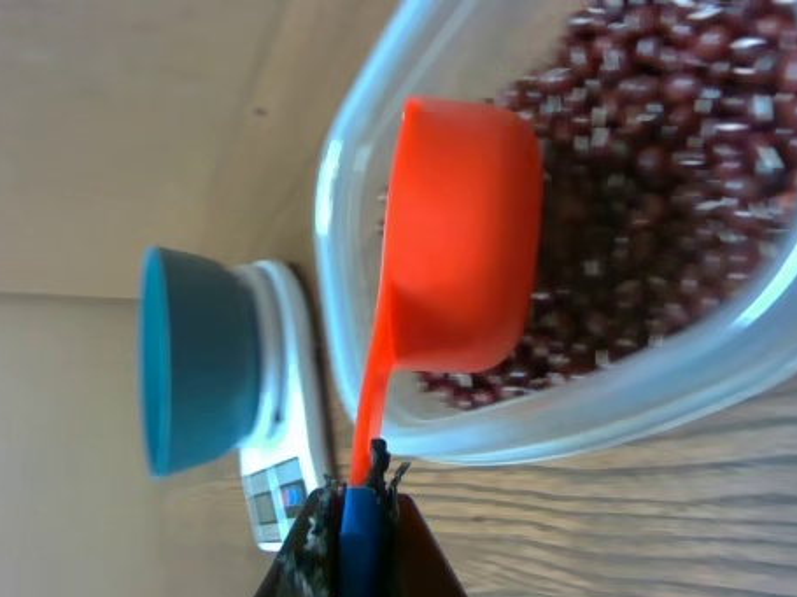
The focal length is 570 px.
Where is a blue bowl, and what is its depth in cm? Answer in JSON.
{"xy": [198, 330], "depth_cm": 35.2}
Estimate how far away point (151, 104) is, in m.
0.584
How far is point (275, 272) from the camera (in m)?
0.420
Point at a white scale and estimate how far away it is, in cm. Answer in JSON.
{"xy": [284, 452], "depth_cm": 40.0}
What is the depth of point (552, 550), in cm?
20.8
